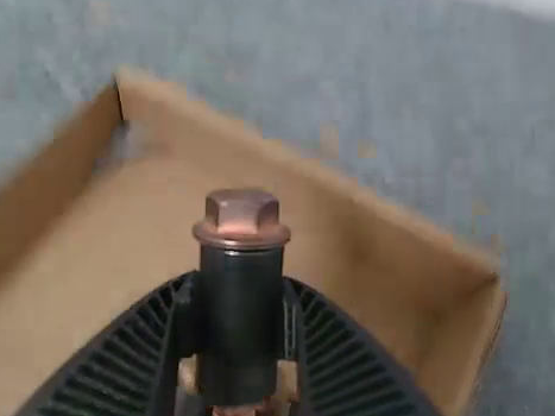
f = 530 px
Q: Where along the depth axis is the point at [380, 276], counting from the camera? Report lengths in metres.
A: 0.216 m
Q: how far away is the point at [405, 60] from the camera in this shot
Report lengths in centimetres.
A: 26.9 cm
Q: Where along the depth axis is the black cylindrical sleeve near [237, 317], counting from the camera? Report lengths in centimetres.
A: 11.7 cm
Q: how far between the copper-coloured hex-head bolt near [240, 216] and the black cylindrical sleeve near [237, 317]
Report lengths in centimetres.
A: 2.2 cm
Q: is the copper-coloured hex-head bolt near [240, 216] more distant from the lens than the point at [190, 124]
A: no
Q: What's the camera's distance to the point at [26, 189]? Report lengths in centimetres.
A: 19.4 cm
